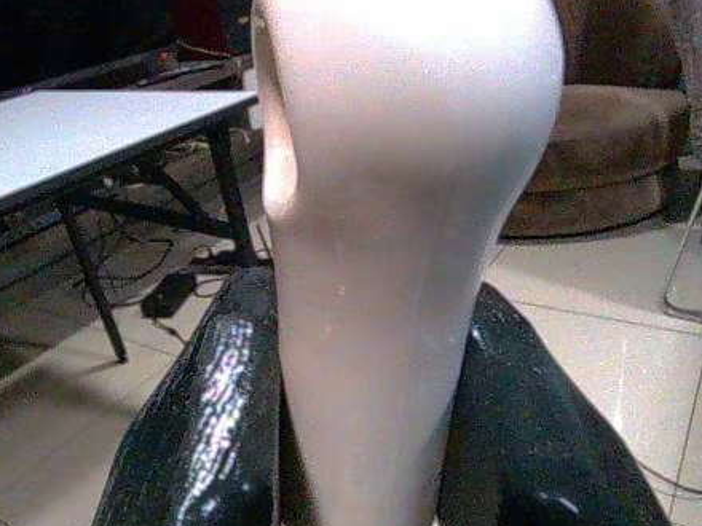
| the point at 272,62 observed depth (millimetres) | 67 |
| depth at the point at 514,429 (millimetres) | 63 |
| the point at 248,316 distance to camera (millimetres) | 71 |
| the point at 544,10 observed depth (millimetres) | 71 |
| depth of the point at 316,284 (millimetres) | 62 |
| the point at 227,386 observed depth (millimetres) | 64 |
